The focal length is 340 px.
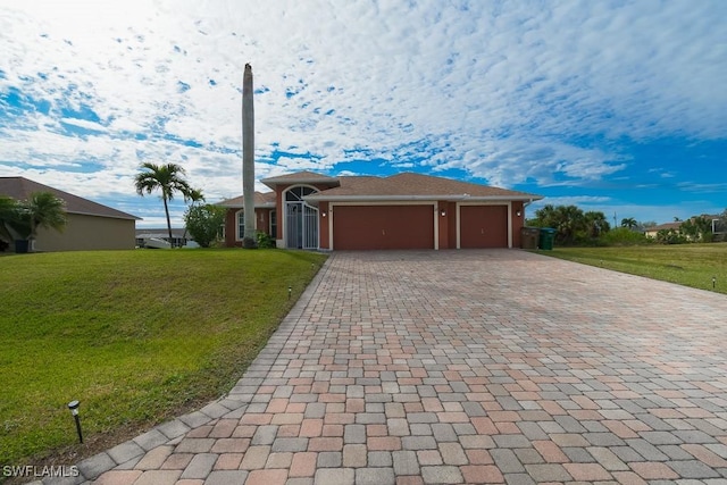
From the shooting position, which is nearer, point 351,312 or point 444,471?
point 444,471

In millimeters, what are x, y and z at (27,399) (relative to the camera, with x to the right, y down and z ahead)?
(-3105, 1450, 3158)

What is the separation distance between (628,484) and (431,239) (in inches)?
611

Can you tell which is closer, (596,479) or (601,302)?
(596,479)

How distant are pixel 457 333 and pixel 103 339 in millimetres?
5232

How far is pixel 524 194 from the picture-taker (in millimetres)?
17594

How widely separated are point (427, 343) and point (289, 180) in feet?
49.8

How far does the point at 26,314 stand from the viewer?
580 cm

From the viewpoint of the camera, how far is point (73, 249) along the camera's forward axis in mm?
20016

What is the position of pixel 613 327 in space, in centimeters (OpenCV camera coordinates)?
(381, 130, 519)

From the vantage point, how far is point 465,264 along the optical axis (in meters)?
12.1

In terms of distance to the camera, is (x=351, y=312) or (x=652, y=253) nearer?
(x=351, y=312)

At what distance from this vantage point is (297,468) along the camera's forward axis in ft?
7.21

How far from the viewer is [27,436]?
8.26 feet

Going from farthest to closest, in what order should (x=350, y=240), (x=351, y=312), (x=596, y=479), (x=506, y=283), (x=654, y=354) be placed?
(x=350, y=240) > (x=506, y=283) > (x=351, y=312) > (x=654, y=354) > (x=596, y=479)

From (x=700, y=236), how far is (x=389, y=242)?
102 ft

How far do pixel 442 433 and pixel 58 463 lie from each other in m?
2.64

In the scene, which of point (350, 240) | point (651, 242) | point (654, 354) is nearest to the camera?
point (654, 354)

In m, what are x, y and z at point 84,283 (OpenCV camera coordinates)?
(-5.74, 0.84, 7.03)

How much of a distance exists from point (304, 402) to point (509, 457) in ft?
5.47

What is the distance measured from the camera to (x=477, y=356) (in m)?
4.07

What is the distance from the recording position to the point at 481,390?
3223mm

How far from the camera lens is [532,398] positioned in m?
3.07
